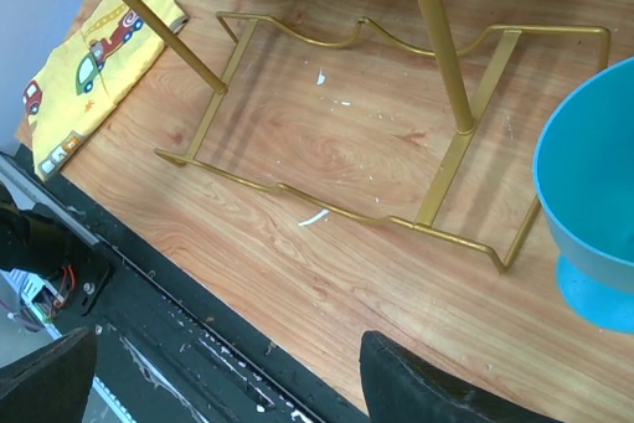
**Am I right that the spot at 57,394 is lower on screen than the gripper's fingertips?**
Yes.

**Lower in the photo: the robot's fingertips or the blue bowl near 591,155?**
In the photo, the robot's fingertips appear lower than the blue bowl near 591,155.

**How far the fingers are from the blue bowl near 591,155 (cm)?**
17.8 cm from the fingertips.

